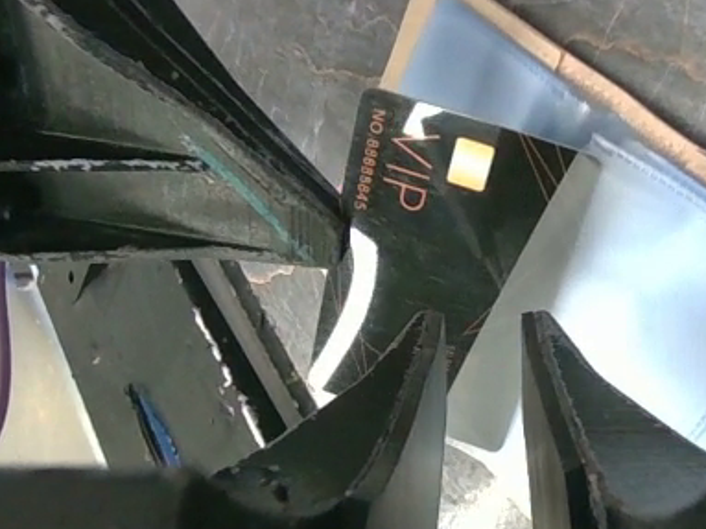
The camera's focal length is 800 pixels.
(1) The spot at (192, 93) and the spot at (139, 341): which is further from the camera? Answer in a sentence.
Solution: Looking at the spot at (192, 93) and the spot at (139, 341), the one further back is the spot at (139, 341).
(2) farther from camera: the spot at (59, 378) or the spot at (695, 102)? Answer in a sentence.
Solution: For the spot at (59, 378) versus the spot at (695, 102), the deeper object is the spot at (59, 378).
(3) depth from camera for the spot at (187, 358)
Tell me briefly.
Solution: The depth of the spot at (187, 358) is 13.6 in.
